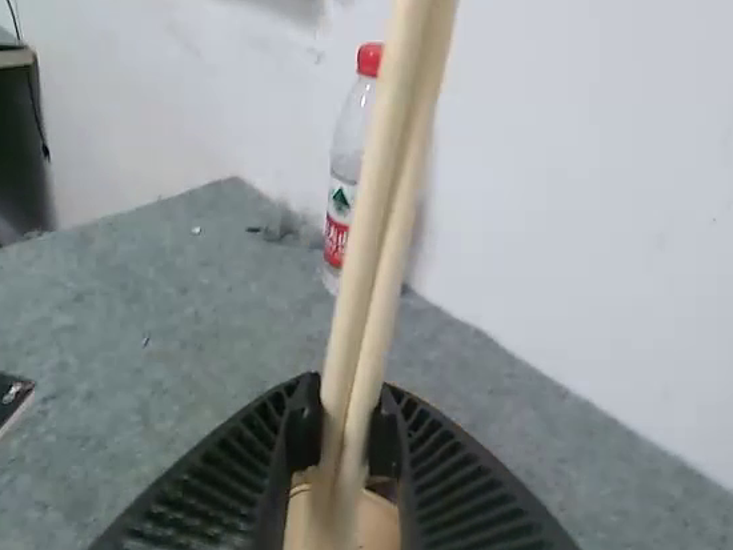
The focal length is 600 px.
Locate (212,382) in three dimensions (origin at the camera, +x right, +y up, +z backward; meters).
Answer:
(-0.125, -0.088, -0.494)

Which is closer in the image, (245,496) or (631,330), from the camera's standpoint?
(245,496)

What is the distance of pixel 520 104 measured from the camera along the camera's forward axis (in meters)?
0.482

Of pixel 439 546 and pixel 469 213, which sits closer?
pixel 439 546

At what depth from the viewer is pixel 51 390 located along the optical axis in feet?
1.549

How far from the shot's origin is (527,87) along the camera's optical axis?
47.3cm

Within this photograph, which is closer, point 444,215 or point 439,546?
point 439,546

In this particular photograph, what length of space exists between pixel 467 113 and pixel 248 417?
0.456 meters

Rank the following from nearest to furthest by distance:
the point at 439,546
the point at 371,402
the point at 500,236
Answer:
1. the point at 439,546
2. the point at 371,402
3. the point at 500,236

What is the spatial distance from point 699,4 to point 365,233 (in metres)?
0.368

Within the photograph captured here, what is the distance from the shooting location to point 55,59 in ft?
3.674

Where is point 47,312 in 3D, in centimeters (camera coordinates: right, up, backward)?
(-28.8, -3.4, -55.4)

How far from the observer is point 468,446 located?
0.103 meters

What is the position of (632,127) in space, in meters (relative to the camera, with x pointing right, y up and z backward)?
(0.189, 0.105, -0.425)

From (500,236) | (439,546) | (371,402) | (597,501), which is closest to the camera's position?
(439,546)

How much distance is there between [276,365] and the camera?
51.7cm

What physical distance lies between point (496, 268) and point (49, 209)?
4.079ft

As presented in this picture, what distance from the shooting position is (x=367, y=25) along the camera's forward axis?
57.1cm

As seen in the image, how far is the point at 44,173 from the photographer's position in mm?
1377

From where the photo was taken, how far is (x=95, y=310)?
1.837 feet

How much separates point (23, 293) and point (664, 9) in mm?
577

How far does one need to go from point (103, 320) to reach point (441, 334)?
310 millimetres

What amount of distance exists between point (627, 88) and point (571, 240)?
0.125 m
